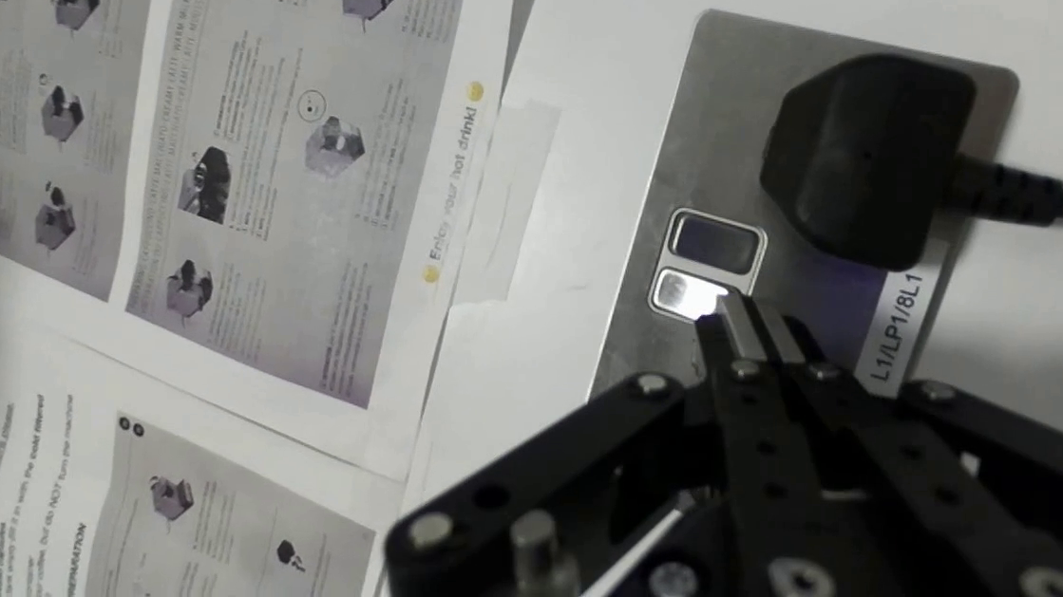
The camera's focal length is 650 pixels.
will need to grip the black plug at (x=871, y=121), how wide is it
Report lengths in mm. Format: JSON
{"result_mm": 44}
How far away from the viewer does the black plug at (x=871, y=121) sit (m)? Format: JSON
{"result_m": 0.155}
